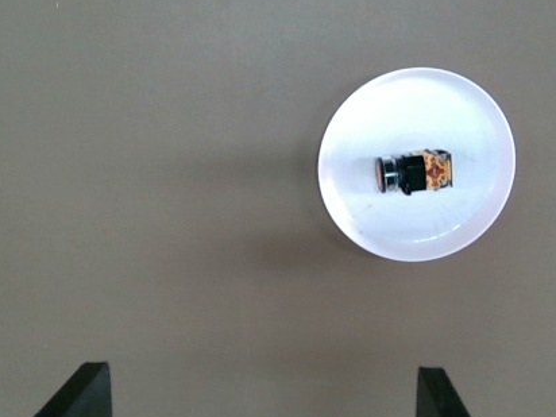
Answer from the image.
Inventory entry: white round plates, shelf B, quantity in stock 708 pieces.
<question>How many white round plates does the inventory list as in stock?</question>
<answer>The inventory lists 708 pieces in stock.</answer>
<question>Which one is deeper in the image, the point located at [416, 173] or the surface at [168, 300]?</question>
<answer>The surface at [168, 300] is the more distant one.</answer>
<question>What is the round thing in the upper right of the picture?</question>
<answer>It is a white plate with a small object lying on it.</answer>
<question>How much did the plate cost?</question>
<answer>Can't tell from the photo.</answer>
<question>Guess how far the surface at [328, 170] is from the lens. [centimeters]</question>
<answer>Approximately 49.8 cm.</answer>
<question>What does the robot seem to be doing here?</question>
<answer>It seems to be positioned above a plate holding a small object, perhaps to pick it up or after placing it, though a single photo can't confirm which.</answer>
